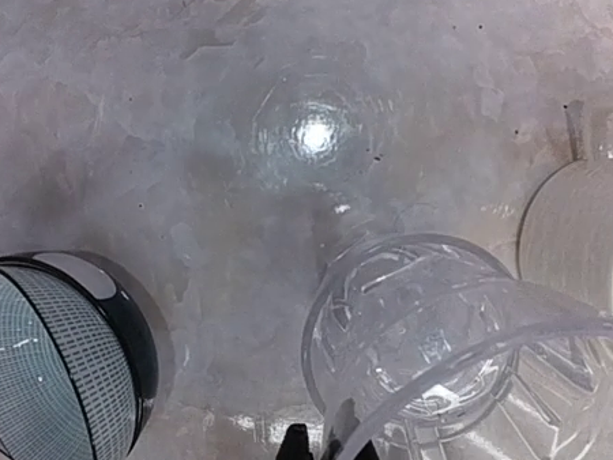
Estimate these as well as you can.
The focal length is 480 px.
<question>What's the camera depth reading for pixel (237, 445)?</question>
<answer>26 centimetres</answer>
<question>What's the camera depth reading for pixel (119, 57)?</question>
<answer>24 centimetres</answer>
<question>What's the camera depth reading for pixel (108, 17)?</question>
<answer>24 centimetres</answer>
